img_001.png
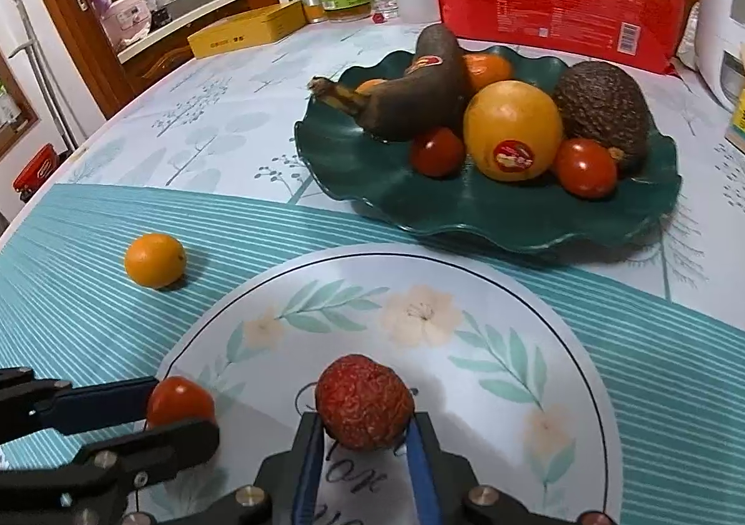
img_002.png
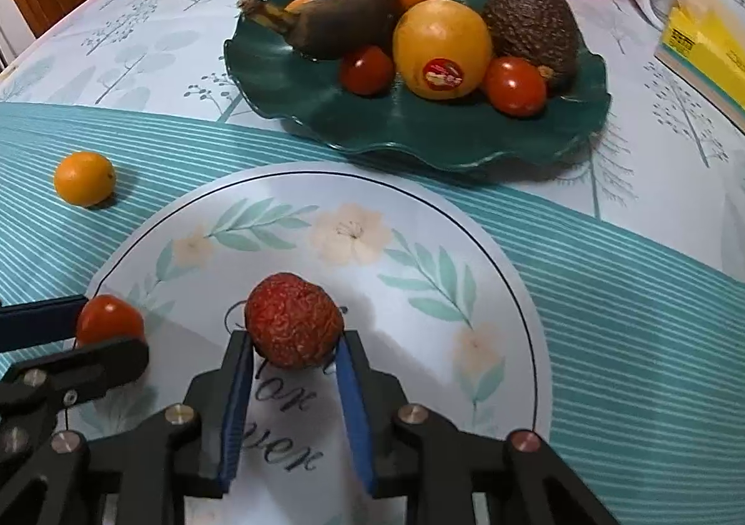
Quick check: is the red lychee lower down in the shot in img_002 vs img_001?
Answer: no
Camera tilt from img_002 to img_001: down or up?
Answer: up
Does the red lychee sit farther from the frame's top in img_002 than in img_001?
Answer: no
